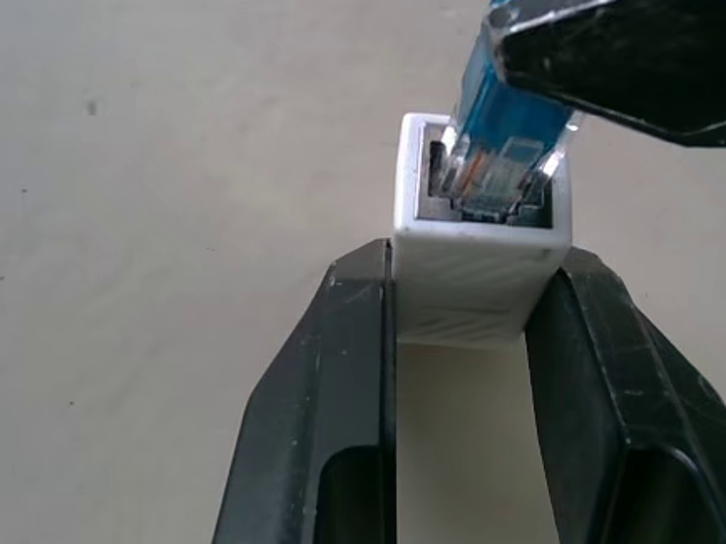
camera-to-spot at [669, 359] distance	68 mm
the white coupler near [482, 248] depth (from camera)	77 mm
distance camera to the spot at [479, 307]	88 mm
the spot at [606, 327] distance from lens	72 mm
